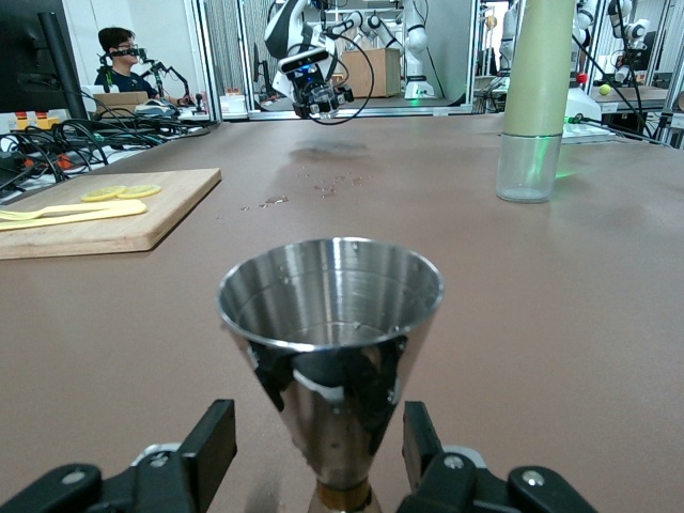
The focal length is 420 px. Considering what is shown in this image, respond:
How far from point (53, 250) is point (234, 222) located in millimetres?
184

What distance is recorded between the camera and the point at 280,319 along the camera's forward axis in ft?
0.343

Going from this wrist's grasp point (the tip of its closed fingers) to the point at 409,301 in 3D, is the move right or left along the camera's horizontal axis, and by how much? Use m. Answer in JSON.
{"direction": "right", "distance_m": 0.025}

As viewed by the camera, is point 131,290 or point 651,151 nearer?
point 131,290

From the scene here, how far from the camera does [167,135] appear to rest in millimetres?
1380

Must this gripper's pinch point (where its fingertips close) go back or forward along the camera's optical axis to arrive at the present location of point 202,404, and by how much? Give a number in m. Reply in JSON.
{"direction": "forward", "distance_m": 0.053}

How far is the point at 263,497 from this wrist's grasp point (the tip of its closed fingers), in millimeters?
42

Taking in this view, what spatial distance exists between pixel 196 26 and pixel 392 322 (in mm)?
1727

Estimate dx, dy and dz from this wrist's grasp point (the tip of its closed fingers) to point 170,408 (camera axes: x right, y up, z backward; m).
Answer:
(-0.082, -0.015, -0.052)

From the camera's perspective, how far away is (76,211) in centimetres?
47.9

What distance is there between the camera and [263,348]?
7.6 cm

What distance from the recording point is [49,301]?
32.7cm

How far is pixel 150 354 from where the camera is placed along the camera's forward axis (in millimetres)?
260

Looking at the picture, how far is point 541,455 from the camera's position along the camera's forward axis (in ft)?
0.597

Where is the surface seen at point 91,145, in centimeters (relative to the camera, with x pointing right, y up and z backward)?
(-62.2, 28.1, -100.3)

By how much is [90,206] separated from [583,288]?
0.520 metres

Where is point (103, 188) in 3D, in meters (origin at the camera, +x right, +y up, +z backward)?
(-0.345, 0.103, -0.585)

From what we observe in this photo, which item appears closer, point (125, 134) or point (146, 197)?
point (146, 197)

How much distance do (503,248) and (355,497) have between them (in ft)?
1.113

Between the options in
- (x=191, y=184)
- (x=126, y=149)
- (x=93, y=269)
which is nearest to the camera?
(x=93, y=269)

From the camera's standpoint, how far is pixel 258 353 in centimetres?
7.8

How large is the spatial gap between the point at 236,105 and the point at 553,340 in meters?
2.462

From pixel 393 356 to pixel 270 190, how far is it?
58.6 cm

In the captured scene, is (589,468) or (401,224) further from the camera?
(401,224)

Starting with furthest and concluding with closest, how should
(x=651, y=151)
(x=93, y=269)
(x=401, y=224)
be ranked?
(x=651, y=151)
(x=401, y=224)
(x=93, y=269)

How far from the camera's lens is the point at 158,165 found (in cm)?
87.0

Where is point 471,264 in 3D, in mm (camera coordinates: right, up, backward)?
(113, -3, -372)
